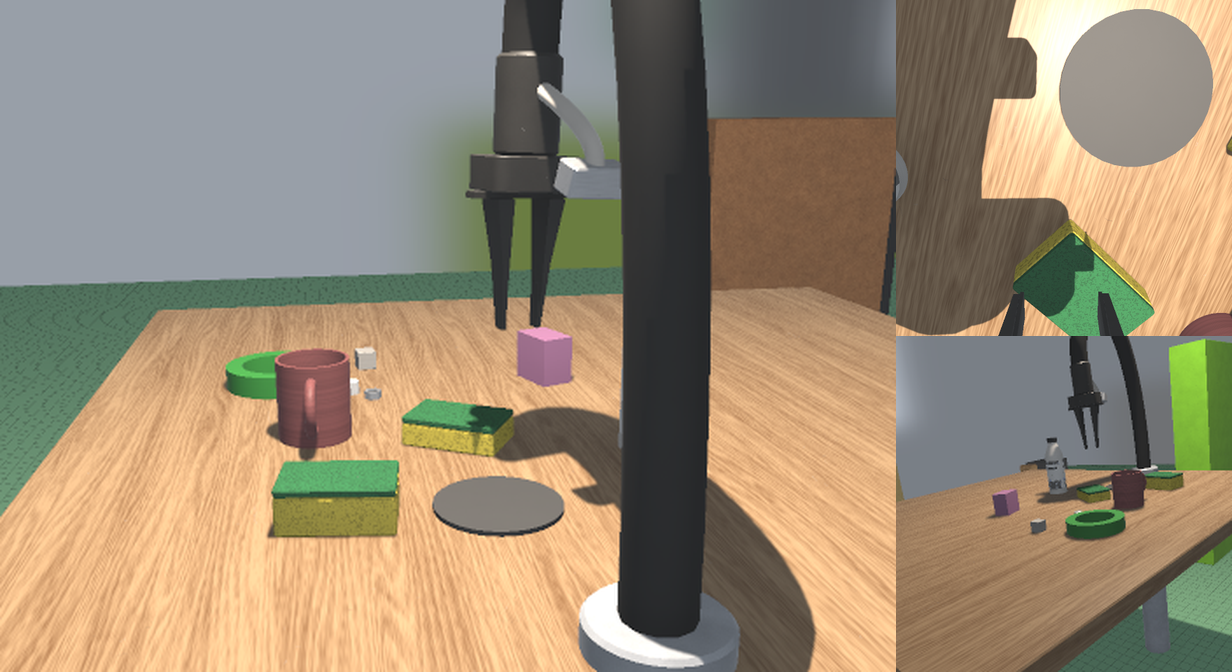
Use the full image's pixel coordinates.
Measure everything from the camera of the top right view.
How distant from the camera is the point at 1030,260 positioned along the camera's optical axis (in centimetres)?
25.8

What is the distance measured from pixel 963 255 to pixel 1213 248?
195 millimetres

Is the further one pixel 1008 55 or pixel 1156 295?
pixel 1156 295

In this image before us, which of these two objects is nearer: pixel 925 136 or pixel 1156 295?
pixel 925 136

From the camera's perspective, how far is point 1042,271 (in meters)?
0.24

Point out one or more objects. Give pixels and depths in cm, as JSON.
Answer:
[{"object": "coaster", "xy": [1136, 88], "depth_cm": 23.3}, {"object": "sponge", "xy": [1076, 282], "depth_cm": 24.8}]

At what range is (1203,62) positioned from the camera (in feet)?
0.76

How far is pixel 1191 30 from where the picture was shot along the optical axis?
0.736 ft

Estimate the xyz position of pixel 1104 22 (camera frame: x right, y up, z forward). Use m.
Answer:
(0.026, 0.091, 0.221)

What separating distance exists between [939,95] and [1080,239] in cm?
13.6

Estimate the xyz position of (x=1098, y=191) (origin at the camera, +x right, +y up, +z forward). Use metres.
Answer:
(0.025, -0.017, 0.258)

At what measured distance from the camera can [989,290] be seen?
0.28 meters

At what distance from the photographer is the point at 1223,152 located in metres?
0.25

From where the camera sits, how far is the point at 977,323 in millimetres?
287

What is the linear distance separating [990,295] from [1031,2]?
21.7cm

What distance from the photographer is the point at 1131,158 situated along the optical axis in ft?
0.81
